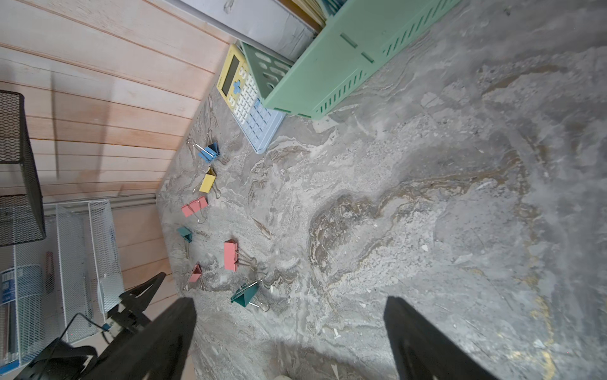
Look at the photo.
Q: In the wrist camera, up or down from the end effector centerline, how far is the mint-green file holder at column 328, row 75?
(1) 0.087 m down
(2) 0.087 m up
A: 2
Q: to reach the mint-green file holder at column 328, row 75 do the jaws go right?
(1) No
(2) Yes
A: 2
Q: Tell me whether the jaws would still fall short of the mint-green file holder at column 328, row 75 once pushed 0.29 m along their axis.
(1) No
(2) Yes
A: 1
